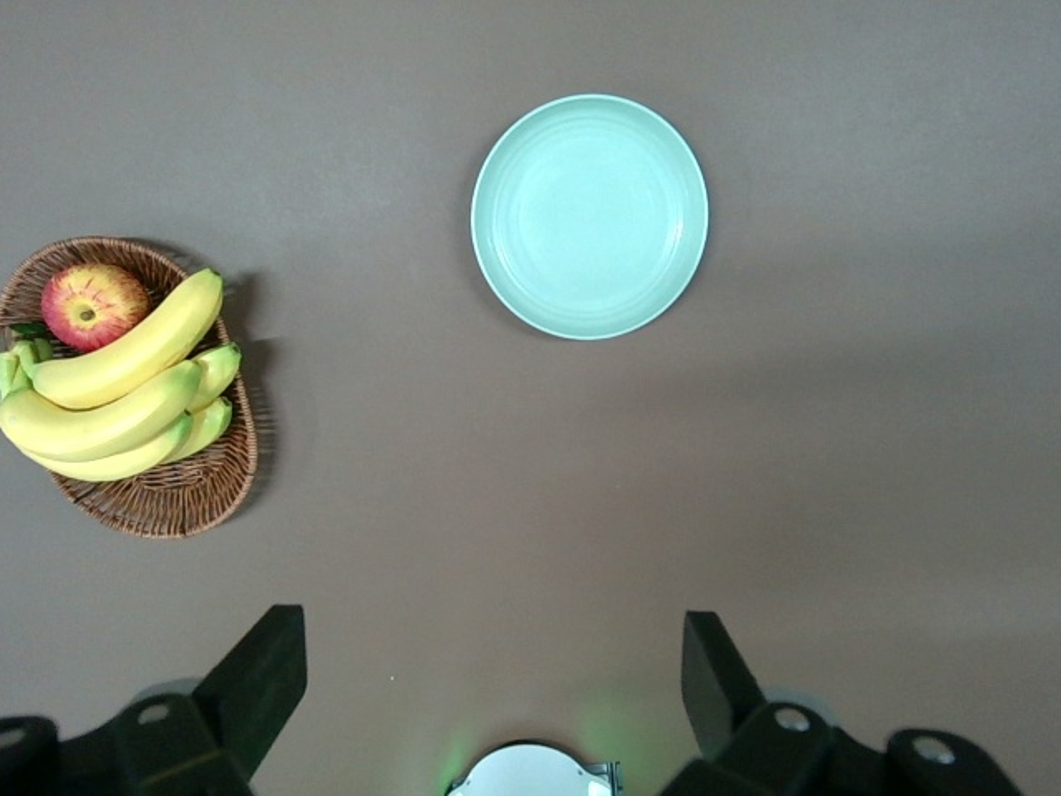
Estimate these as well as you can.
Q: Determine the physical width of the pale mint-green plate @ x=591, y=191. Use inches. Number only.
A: 7.8
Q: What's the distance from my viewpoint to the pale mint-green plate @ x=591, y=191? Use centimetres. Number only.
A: 55.1
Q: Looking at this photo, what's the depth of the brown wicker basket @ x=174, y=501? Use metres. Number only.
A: 0.613
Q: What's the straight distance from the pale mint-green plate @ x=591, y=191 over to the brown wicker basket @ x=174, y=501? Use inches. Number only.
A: 19.1
